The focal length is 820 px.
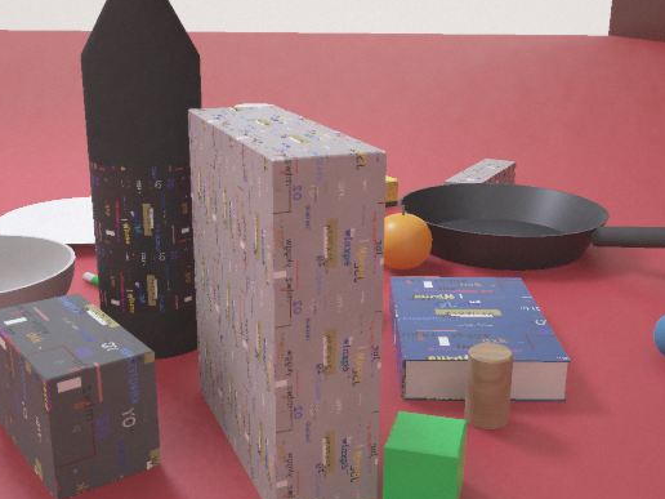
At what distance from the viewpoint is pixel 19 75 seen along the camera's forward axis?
2.59 m

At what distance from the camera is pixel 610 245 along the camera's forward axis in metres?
0.86

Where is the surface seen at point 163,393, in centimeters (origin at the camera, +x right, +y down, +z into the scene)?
(-12.3, 10.5, 60.4)

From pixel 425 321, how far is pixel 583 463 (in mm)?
177

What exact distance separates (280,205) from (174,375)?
0.28m

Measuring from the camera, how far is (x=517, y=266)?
0.86 meters

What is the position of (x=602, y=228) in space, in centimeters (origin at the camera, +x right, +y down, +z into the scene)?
(28.7, -2.2, 86.5)

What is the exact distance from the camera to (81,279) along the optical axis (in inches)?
32.83

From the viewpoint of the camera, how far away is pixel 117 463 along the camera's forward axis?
0.50m

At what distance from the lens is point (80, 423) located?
0.47m

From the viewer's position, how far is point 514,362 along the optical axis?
0.59 m

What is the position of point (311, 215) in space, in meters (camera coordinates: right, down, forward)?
(-0.011, -0.017, 0.410)

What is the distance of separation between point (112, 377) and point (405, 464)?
0.17 metres

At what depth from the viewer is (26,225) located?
98.4cm

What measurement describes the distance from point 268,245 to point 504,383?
21.7 cm

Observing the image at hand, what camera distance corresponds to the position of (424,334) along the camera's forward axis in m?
0.63
